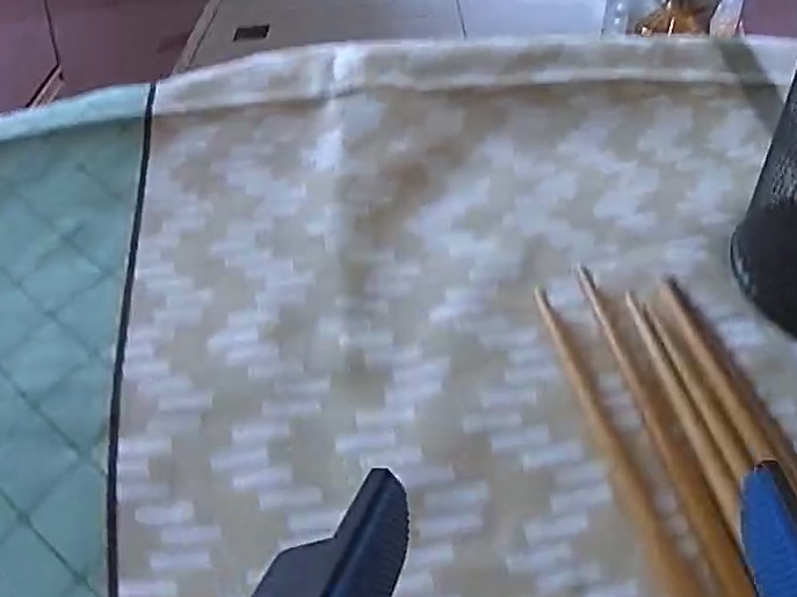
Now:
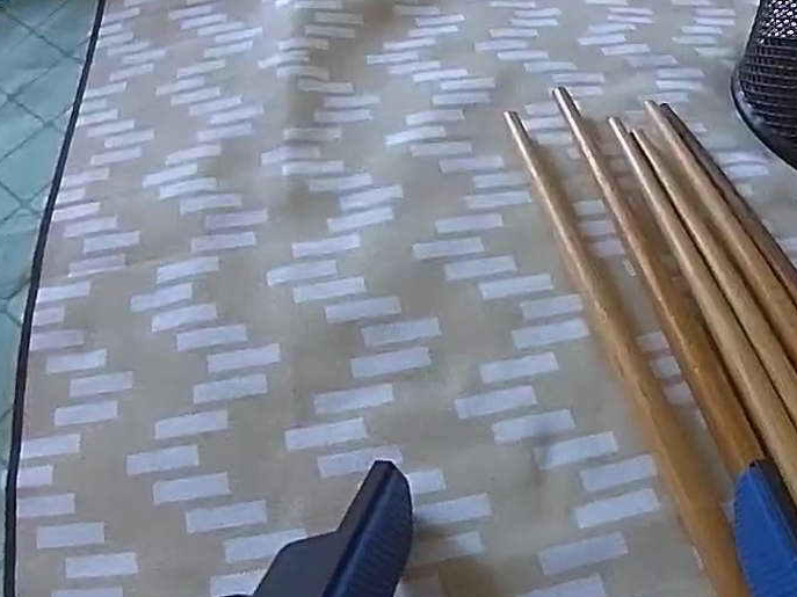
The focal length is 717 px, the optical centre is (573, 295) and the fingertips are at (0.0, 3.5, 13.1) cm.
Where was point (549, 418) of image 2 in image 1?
[583, 571]
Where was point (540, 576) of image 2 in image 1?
out of view
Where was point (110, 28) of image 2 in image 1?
[158, 174]
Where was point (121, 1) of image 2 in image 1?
[165, 146]
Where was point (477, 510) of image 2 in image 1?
out of view
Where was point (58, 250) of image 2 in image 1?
[134, 406]
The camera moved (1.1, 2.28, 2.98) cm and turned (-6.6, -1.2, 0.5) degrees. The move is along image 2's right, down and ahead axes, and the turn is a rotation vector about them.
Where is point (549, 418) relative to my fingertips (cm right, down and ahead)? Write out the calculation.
Match in image 1: (583, 571)
Lens distortion: too large to triangulate
Depth: about 13.9 cm
Right of the camera = (x - centre x) * depth / focal length = (549 - 573) * 13.9 / 717 = -0.5 cm
Down from the camera = (y - centre y) * depth / focal length = (418 - 295) * 13.9 / 717 = 2.4 cm
Offset = (right, down, depth) - fingertips = (-0.5, 2.4, 13.9) - (0.0, 3.5, 13.1) = (-0.5, -1.1, 0.8) cm
Between the fingers? maybe
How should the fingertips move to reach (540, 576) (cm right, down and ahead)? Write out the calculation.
Match in image 1: out of view, so can't triangulate
Depth: about 11.9 cm
Right of the camera: about -0.6 cm
Down from the camera: about 4.9 cm
Offset = (right, down, depth) - fingertips = (-0.6, 4.9, 11.9) - (0.0, 3.5, 13.1) = (-0.6, 1.4, -1.2) cm
Between the fingers? maybe
